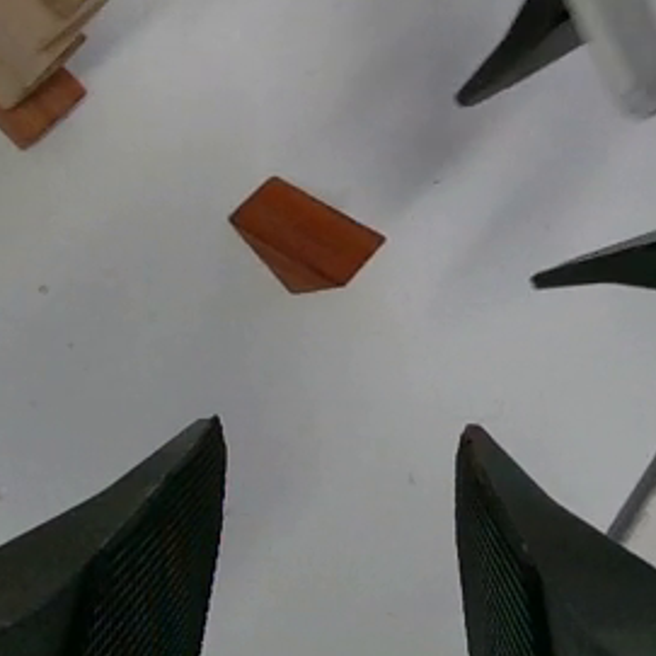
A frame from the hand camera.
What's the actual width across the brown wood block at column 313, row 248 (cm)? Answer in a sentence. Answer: For the brown wood block at column 313, row 248, the width is 3.4 centimetres.
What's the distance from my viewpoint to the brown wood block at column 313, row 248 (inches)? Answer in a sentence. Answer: The range from the camera to the brown wood block at column 313, row 248 is 14.7 inches.
